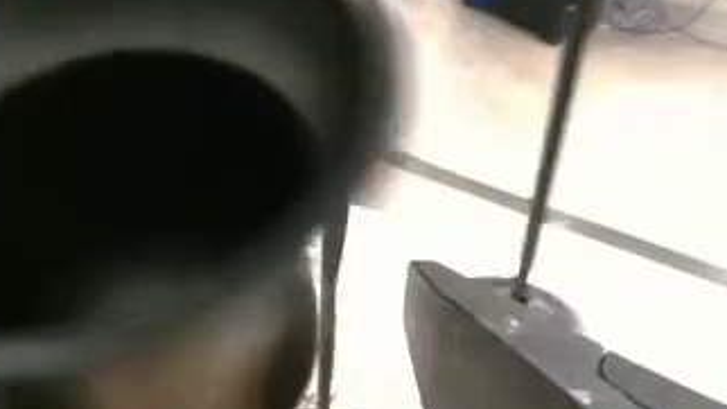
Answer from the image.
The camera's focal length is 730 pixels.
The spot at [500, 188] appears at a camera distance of 2.0 m.
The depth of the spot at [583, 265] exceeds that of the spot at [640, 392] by 1.8 m.
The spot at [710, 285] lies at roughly 1.8 m from the camera.
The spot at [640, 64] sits 2.6 m from the camera.
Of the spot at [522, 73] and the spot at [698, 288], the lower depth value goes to the spot at [698, 288].
